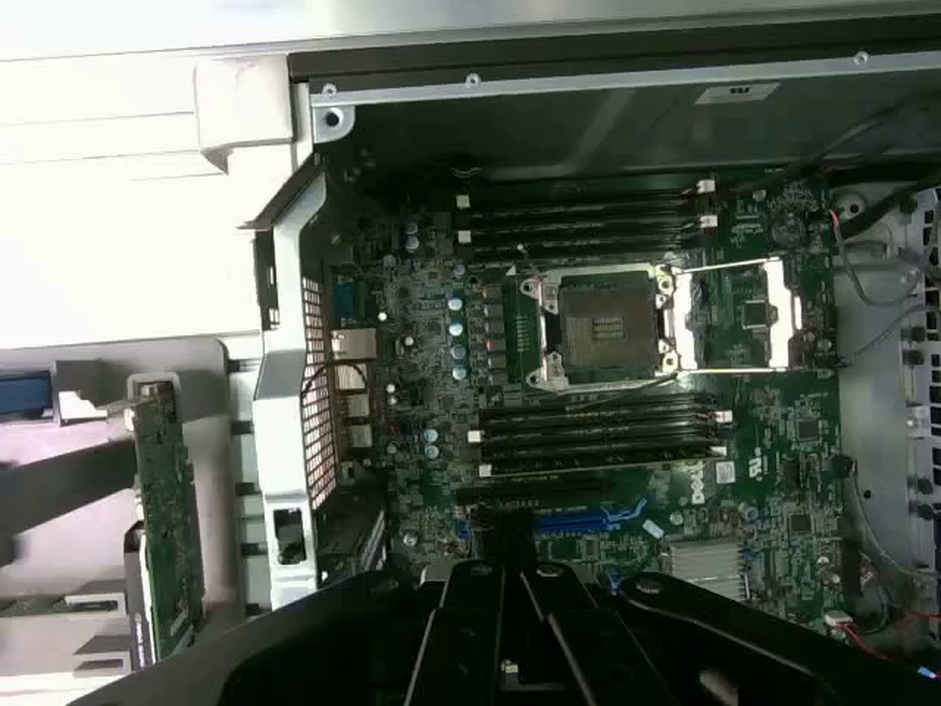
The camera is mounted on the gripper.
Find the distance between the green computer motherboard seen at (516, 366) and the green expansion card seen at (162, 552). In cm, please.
In the real scene, the green computer motherboard seen at (516, 366) and the green expansion card seen at (162, 552) are separated by 21.9cm, point to point.
